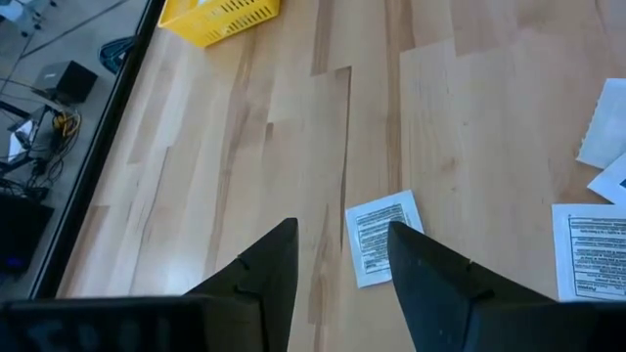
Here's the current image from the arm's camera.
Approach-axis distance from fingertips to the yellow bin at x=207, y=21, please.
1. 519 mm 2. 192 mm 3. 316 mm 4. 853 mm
3.
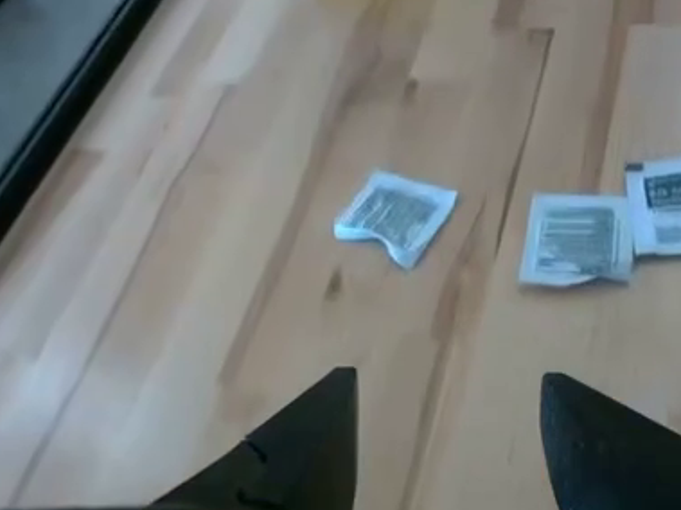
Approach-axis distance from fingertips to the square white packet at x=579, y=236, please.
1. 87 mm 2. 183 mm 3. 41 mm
2.
